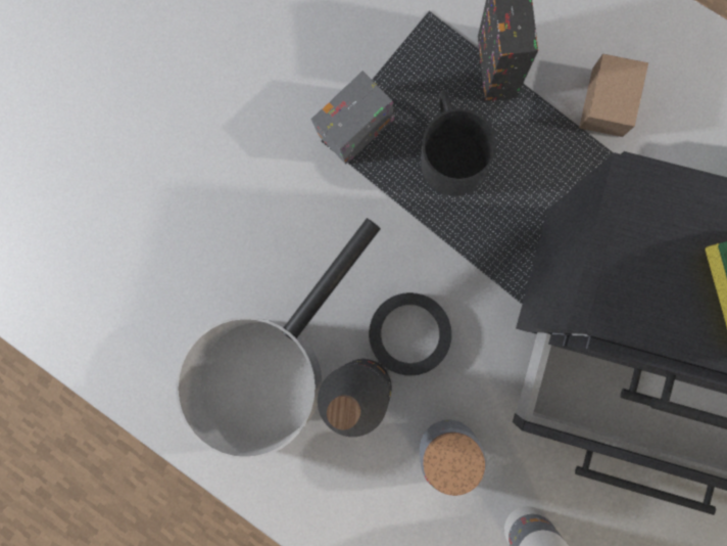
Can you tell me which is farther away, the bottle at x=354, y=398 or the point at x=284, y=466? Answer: The point at x=284, y=466
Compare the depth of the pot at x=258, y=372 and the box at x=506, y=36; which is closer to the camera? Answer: The box
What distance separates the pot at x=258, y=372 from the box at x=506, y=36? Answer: 52.0 cm
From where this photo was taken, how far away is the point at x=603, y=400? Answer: 95.1 cm
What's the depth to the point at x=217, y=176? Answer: 102.5 cm
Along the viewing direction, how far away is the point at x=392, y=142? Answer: 101.0 cm
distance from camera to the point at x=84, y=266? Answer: 102.7 cm
